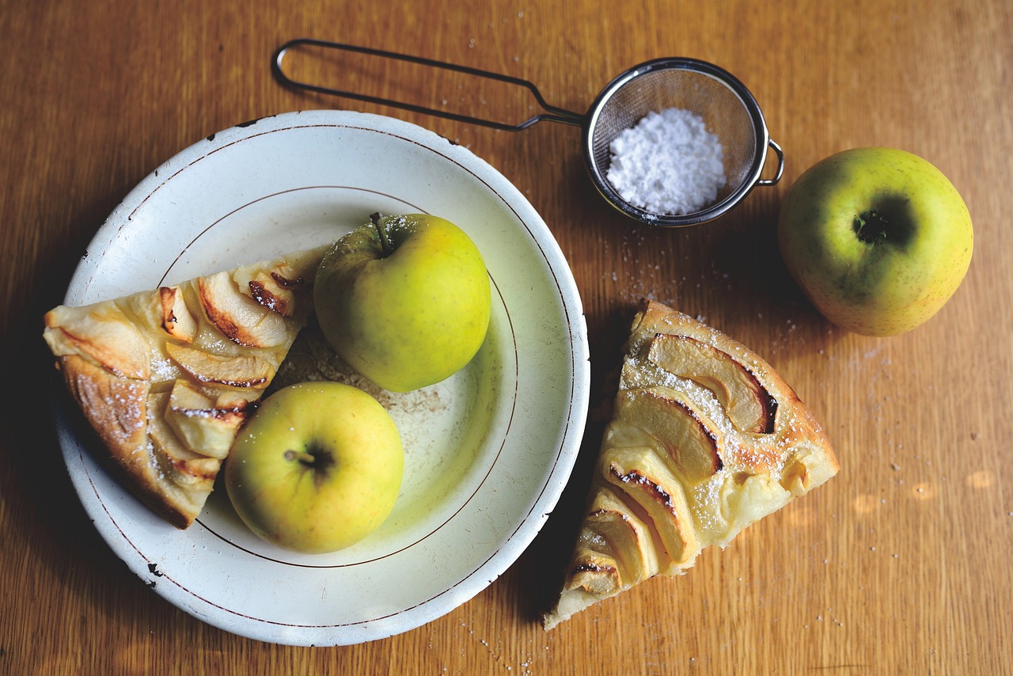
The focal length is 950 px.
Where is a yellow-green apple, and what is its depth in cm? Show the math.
Location: (875, 238)
Edges: (788, 191), (958, 285)
Apparent size = sqrt((958 - 788)^2 + (285 - 191)^2) = 194 px
Actual size ≈ 7.3 cm
Distance = focal length * actual size / apparent size = 950 * 7.3 / 194 = 35.7 cm
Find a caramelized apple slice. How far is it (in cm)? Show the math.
Location: (654, 501)
Edges: (622, 449), (692, 560)
Apparent size = sqrt((692 - 622)^2 + (560 - 449)^2) = 131 px
Actual size ≈ 4.8 cm
Distance = focal length * actual size / apparent size = 950 * 4.8 / 131 = 34.8 cm
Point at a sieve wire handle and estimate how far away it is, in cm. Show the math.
Location: (426, 62)
Edges: (271, 58), (582, 116)
Apparent size = sqrt((582 - 271)^2 + (116 - 58)^2) = 316 px
Actual size ≈ 13.0 cm
Distance = focal length * actual size / apparent size = 950 * 13.0 / 316 = 39.1 cm
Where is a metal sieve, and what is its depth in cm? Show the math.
Location: (616, 119)
Edges: (271, 62), (778, 147)
Apparent size = sqrt((778 - 271)^2 + (147 - 62)^2) = 514 px
Actual size ≈ 21.1 cm
Distance = focal length * actual size / apparent size = 950 * 21.1 / 514 = 39.0 cm
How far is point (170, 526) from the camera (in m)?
0.34
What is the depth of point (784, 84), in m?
0.40
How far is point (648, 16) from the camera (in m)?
0.40
